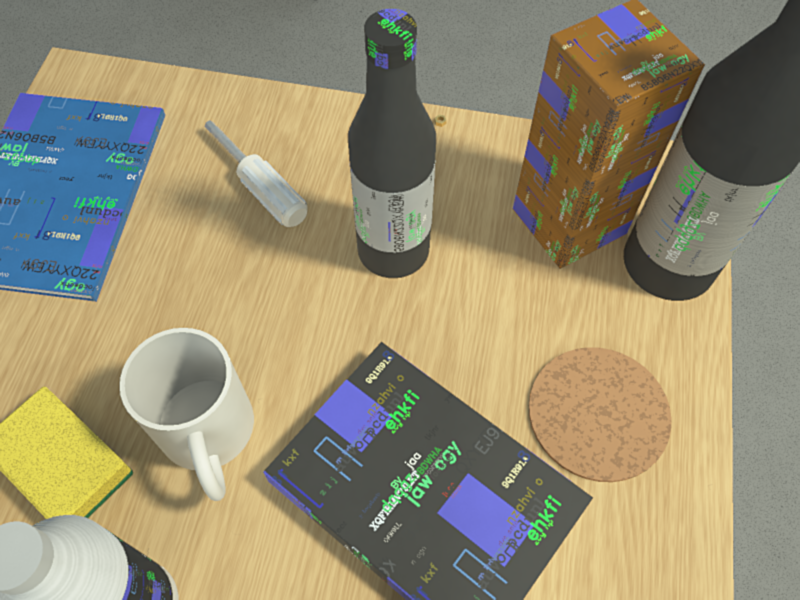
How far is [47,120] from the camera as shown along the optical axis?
0.69 meters

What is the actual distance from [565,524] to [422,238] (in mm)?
231

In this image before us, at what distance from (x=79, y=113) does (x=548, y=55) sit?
432mm

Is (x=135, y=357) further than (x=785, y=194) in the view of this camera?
No

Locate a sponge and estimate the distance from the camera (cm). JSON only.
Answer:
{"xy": [58, 458], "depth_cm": 52.8}

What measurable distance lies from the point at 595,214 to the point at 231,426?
30.4 centimetres

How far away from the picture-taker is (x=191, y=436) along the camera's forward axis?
48.4 cm

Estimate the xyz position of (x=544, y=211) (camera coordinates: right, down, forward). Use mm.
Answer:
(114, -70, 608)

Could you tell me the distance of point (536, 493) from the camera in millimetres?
517

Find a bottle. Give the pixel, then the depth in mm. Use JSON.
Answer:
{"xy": [392, 152], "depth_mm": 495}

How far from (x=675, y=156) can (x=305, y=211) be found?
29.1 cm

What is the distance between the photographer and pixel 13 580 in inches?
13.48

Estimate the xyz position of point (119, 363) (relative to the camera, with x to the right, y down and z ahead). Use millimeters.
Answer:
(-214, 48, 590)

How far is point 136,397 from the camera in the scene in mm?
511

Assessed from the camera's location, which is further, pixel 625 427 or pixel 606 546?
pixel 625 427

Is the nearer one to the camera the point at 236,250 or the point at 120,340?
the point at 120,340

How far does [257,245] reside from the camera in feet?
2.10

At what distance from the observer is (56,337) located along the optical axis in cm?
60.1

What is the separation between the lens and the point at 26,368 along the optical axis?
588 mm
